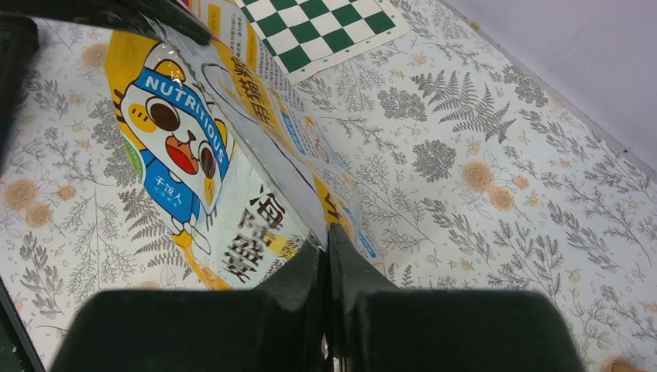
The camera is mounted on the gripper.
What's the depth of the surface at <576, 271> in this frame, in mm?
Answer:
About 396 millimetres.
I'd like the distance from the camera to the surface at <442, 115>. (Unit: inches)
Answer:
About 18 inches.
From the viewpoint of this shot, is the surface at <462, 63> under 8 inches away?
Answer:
Nope.
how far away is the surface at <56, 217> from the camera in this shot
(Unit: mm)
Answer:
About 402 millimetres.
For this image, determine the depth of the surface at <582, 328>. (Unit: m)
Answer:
About 0.37 metres.
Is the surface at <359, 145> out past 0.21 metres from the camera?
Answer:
Yep.
